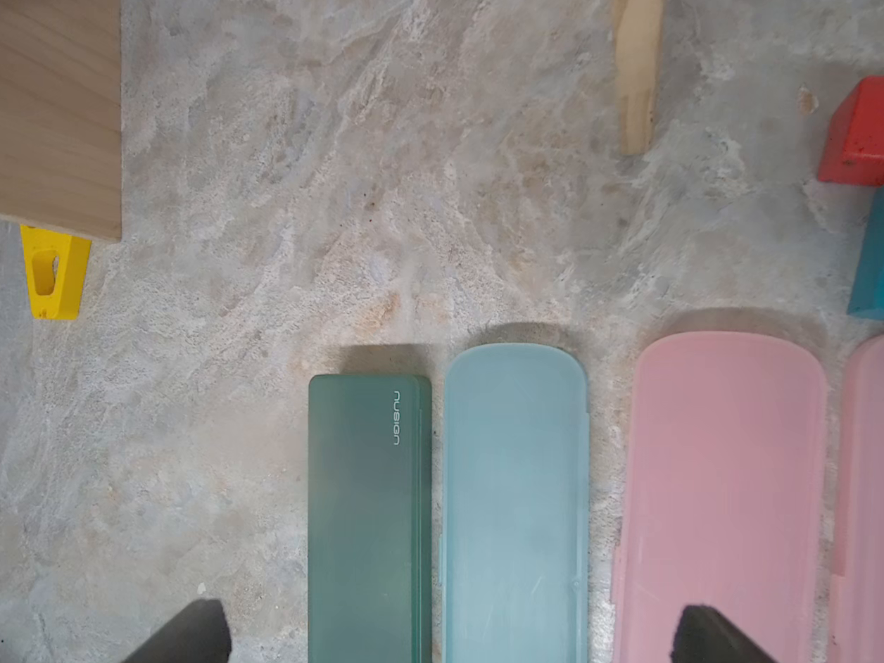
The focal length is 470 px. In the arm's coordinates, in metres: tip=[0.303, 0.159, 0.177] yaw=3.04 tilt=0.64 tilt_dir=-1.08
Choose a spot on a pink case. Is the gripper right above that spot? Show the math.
Pink case: at (719, 535)
Going straight down, the gripper lands at: (571, 475)
Error right in the picture ≈ 0.066 m
Error up in the picture ≈ -0.022 m
Picture right, in the arm's axes = (cos(yaw), sin(yaw)) = (cos(3.04), sin(3.04)) = (-0.995, 0.101)
Picture up, in the arm's axes = (-sin(yaw), cos(yaw)) = (-0.101, -0.995)
Move = error right × picture right + error up × picture up = 0.066 × (-0.995, 0.101) + (-0.022) × (-0.101, -0.995) = (-0.063, 0.029) m
Goal = tip + move = (0.303, 0.159) + (-0.063, 0.029) = (0.240, 0.188) m
Distance to move = √((-0.063)² + 0.029²) = 0.069 m
Lined up (within 0.02 m)? 0.069 ≥ 0.02, so no
